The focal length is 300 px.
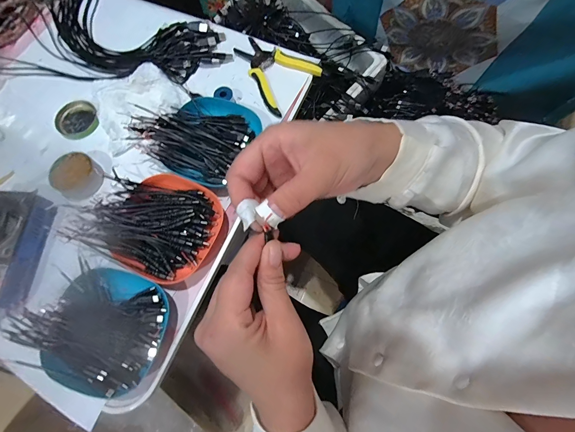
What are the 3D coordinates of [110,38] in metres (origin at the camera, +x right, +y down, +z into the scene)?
(-0.323, -0.324, 0.551)

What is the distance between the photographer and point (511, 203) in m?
0.25

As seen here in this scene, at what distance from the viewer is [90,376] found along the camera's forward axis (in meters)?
0.35

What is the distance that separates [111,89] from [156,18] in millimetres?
182

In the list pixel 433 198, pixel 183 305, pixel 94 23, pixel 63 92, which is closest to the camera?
pixel 433 198

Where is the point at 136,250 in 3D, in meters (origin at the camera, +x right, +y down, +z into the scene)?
(-0.199, 0.045, 0.397)

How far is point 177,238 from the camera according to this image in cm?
39.4

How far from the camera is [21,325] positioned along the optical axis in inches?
13.95

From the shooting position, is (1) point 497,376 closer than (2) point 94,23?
Yes

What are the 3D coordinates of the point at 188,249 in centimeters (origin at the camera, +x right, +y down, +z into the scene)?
(-12.9, 4.4, 39.3)

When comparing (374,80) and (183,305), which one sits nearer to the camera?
(183,305)

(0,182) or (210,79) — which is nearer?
(0,182)

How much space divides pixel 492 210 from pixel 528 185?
1.52 inches

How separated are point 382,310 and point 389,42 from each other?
841mm

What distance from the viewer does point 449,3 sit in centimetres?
66.6

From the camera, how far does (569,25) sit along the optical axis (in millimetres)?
620

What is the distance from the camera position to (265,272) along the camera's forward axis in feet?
0.68

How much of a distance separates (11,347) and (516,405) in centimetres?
48.1

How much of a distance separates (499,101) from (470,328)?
2.804 ft

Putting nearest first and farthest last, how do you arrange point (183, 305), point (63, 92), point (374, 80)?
point (183, 305), point (63, 92), point (374, 80)

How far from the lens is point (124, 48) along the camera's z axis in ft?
1.80

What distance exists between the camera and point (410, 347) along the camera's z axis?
0.25 meters

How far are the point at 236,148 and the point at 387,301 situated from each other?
29.5cm
